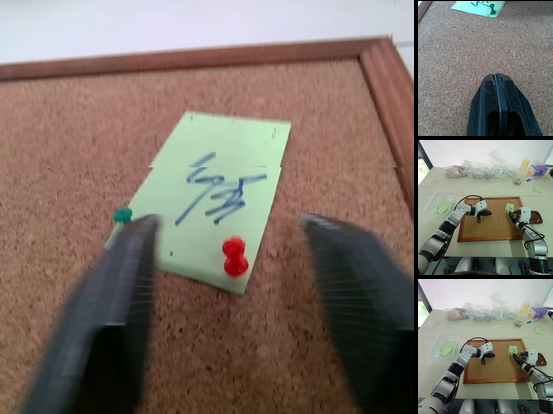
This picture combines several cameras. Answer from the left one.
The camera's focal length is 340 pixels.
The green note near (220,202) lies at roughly 12.8 cm from the camera.
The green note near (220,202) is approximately 5.0 cm in width.
